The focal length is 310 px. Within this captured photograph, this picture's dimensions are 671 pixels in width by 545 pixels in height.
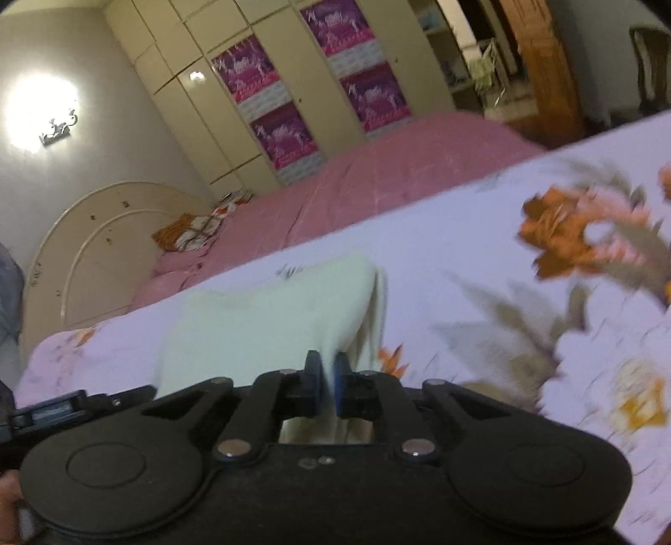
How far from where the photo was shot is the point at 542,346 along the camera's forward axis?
14.1 cm

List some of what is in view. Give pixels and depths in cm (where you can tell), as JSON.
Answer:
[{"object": "cream garment", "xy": [269, 323]}, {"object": "pink bed", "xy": [378, 176], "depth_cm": 120.1}]

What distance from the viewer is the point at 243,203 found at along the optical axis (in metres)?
2.366

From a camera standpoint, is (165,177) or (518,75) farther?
(518,75)

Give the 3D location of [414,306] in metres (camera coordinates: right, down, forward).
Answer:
(0.058, 0.013, 0.210)

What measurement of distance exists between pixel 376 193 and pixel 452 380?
99.6 cm

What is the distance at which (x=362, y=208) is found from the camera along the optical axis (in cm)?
102.8

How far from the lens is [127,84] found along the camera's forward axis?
1675mm

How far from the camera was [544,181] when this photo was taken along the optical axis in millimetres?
235

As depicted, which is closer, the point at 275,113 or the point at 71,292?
the point at 71,292

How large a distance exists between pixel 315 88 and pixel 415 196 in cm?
160.8

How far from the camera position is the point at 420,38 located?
1671 mm

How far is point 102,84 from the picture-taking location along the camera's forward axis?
1.435m

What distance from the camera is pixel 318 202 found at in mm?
1263

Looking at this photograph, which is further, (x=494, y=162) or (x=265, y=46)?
(x=265, y=46)

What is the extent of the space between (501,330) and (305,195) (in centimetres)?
155.4

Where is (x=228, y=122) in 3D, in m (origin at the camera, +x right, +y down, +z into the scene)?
(-0.799, -1.290, 2.125)

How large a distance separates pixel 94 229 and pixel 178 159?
1120mm
